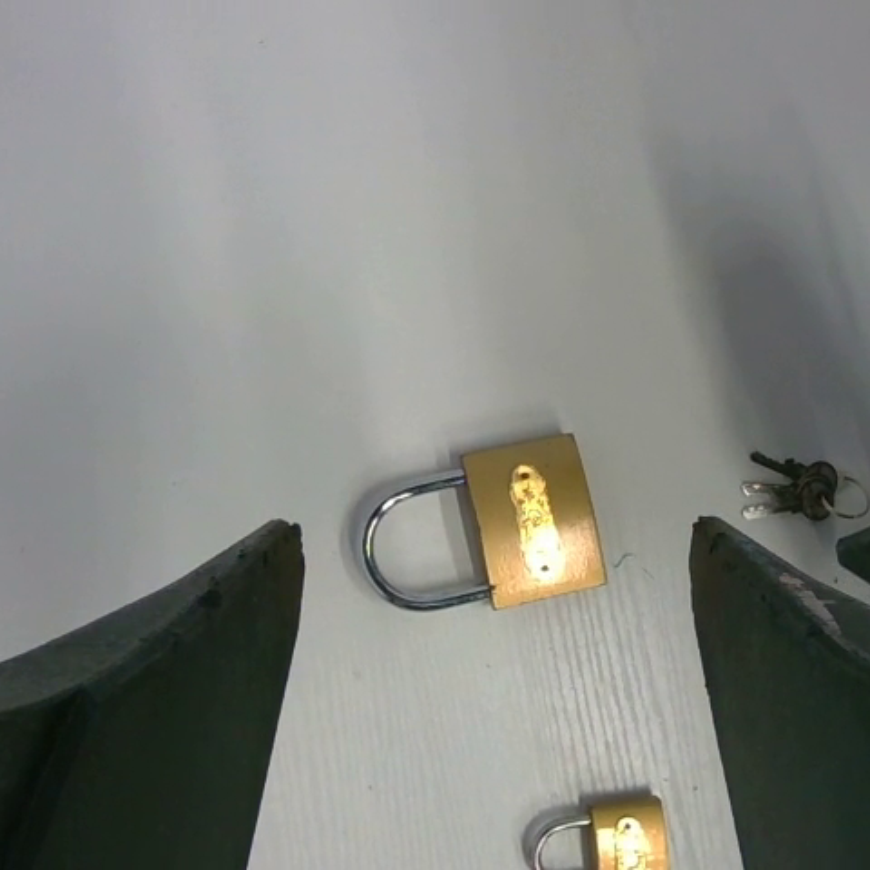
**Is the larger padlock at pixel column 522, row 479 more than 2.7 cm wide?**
yes

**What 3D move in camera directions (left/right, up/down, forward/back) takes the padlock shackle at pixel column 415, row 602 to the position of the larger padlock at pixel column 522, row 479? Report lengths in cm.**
right by 4.5, up by 5.2 and forward by 0.2

